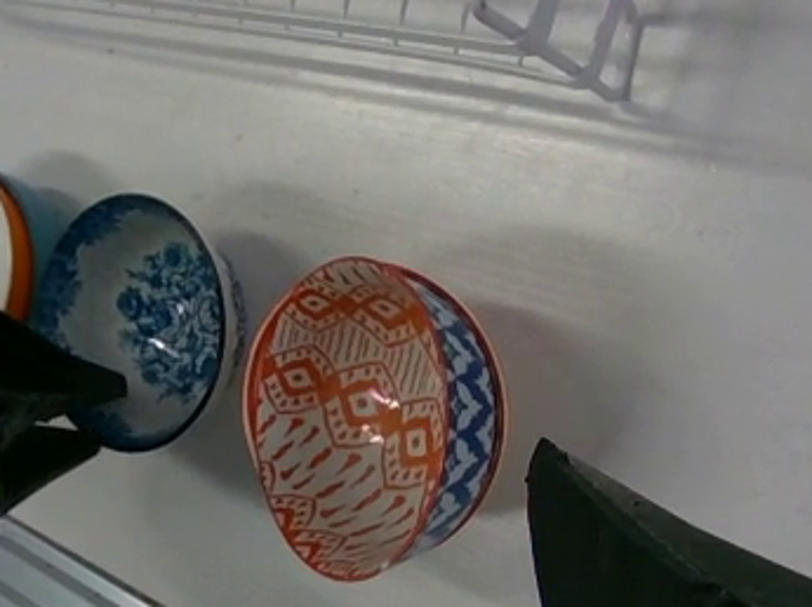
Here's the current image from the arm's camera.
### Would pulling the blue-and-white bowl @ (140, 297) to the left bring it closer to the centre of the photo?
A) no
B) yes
A) no

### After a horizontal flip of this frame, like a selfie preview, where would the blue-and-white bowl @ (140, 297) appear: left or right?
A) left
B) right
B) right

